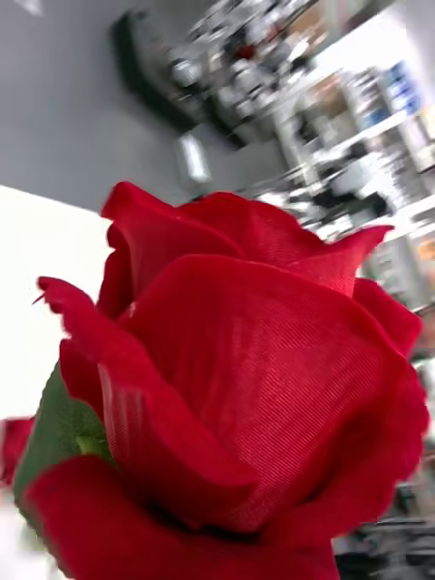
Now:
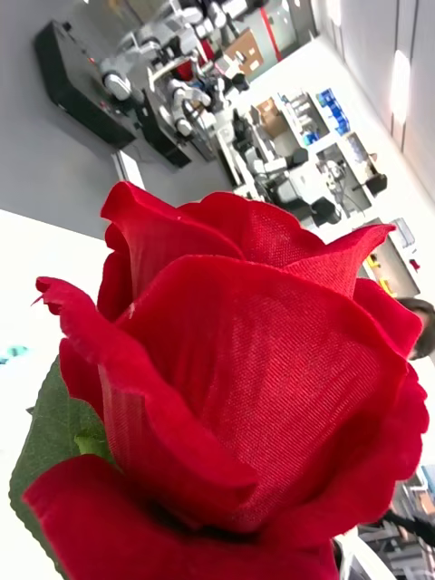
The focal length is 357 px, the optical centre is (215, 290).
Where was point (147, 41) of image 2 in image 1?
[216, 30]
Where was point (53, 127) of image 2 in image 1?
[124, 115]
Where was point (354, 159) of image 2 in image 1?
[415, 145]
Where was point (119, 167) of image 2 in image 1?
[180, 151]
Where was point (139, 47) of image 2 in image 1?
[208, 36]
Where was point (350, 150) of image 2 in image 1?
[411, 135]
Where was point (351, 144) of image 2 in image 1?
[412, 128]
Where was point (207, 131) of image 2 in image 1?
[264, 112]
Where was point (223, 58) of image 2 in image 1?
[289, 37]
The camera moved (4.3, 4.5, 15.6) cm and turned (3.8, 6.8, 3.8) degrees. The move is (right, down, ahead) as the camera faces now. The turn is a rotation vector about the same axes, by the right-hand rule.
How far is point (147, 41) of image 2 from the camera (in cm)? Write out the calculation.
In image 1: (216, 30)
Lens distortion: too large to triangulate
Depth ≈ 223.5 cm
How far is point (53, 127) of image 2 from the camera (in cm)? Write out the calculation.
In image 1: (124, 115)
Lens distortion: small
With the camera's turn undone = (124, 115) rotated by (-3.8, -6.8, -3.8) degrees = (70, 145)
Shift in y = 145 - 127 = 18 px
Pixels from centre = 145 - 290 = -145 px
Depth = (focal length * move down - pixels from centre * move ahead) / shift = (357 * 4.5 - (-145) * 15.6) / 18 = (1606.5 - (-2262)) / 18 = 3868.5 / 18 = 214.9 cm
